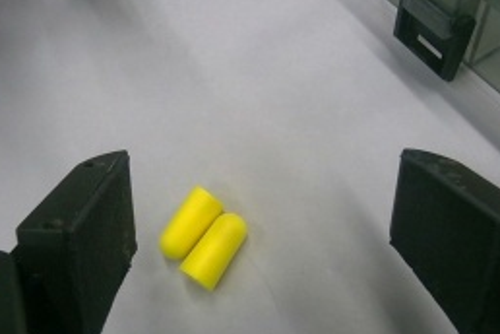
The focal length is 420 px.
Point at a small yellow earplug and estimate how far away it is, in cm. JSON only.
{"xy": [204, 267], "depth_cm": 12.6}
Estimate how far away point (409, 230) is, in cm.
9.2
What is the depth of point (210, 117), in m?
0.163
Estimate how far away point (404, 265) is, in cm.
12.1
